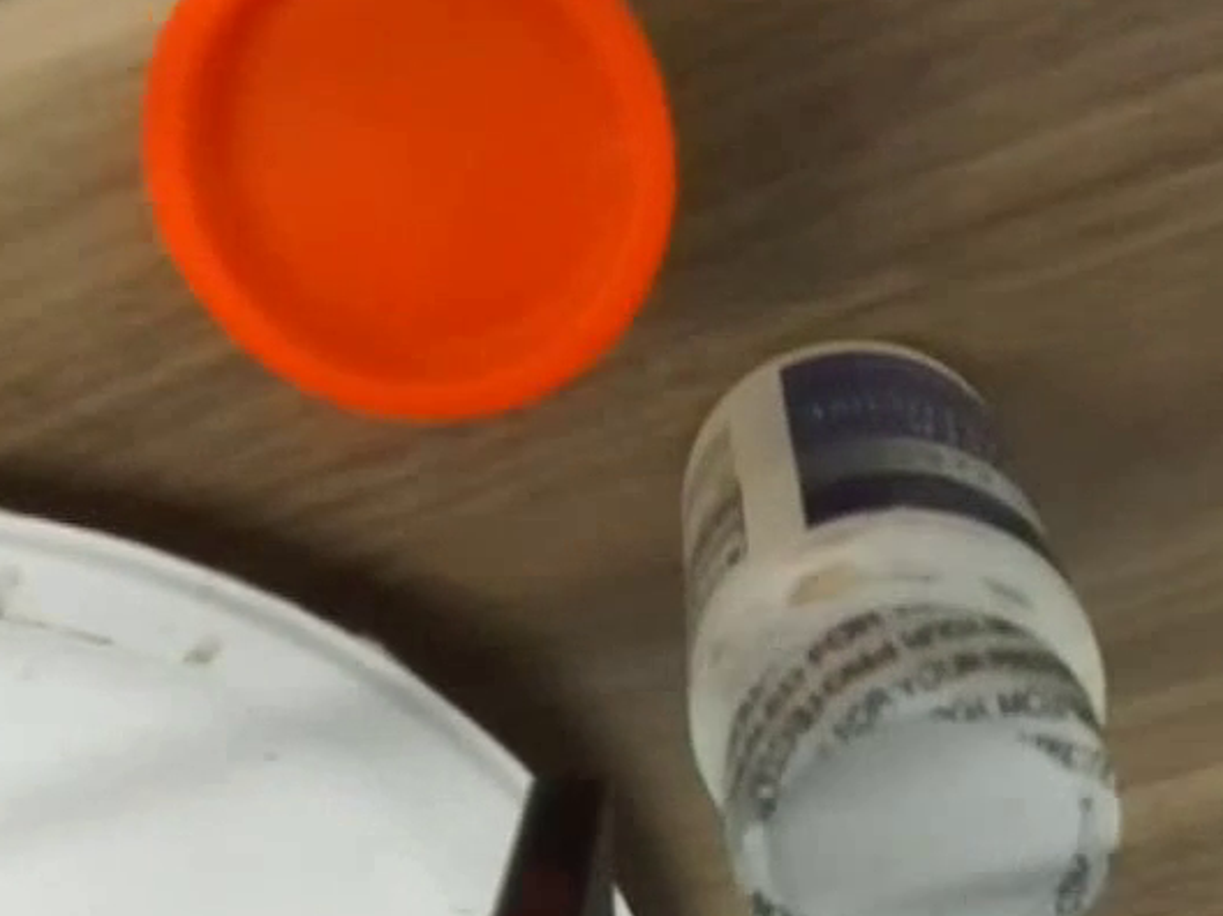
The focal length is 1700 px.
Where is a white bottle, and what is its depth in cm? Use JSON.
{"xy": [902, 764], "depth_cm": 16.4}
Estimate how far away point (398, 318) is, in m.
0.171
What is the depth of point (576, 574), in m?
0.247
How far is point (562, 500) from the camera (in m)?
0.241
